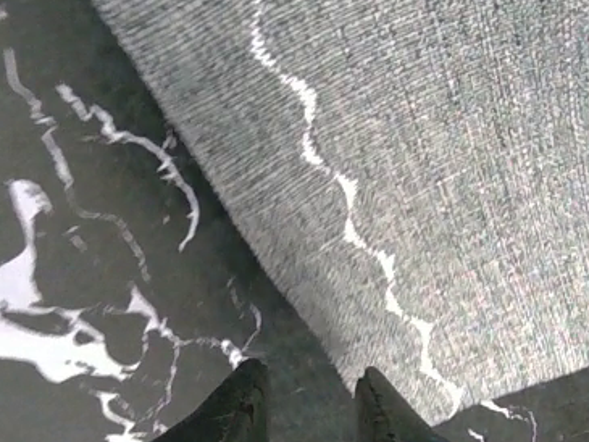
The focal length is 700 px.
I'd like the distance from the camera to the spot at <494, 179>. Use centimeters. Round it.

About 14 centimeters.

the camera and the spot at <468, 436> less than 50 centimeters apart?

Yes.

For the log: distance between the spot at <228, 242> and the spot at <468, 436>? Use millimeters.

About 111 millimeters.

